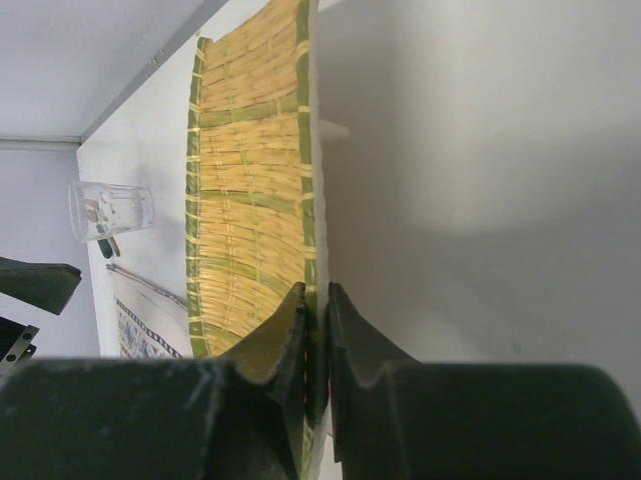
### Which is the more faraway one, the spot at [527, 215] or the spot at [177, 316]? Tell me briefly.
My answer is the spot at [177, 316].

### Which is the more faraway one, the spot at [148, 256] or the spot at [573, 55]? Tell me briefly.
My answer is the spot at [148, 256].

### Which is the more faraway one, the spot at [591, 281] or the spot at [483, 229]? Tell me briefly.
My answer is the spot at [483, 229].

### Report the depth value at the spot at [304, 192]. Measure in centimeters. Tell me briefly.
Close to 11.9 centimetres.

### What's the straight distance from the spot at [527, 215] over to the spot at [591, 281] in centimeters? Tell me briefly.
Looks like 2.5 centimetres.

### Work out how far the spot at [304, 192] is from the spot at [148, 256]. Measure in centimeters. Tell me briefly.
I get 39.0 centimetres.

